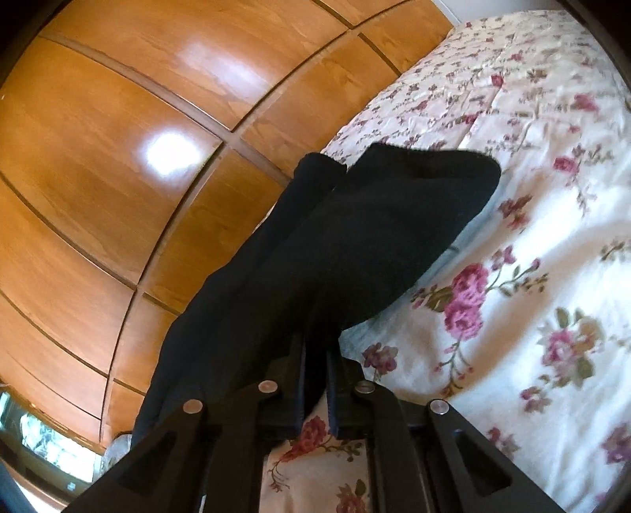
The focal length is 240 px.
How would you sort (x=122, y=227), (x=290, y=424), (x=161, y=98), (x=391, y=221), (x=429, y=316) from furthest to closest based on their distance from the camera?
(x=122, y=227) → (x=161, y=98) → (x=391, y=221) → (x=429, y=316) → (x=290, y=424)

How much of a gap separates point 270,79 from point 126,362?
80.5cm

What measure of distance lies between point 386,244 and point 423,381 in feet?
0.228

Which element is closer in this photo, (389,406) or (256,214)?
(389,406)

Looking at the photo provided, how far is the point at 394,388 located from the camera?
0.090 m

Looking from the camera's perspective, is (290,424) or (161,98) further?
(161,98)

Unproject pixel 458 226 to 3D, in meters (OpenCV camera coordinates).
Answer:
(0.072, -0.023, 0.103)

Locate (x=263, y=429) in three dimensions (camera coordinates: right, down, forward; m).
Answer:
(-0.015, 0.047, 0.062)

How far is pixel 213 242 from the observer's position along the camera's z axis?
0.473 m

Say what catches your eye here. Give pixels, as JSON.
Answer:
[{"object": "floral bed", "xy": [532, 236]}]

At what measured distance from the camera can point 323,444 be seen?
0.096 meters

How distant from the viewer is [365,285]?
119mm

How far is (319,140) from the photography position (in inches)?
17.54

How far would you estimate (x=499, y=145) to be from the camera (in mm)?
112

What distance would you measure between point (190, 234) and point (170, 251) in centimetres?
6.0

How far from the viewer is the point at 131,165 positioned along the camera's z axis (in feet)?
1.135

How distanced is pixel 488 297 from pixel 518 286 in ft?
0.045

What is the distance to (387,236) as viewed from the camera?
0.122 metres
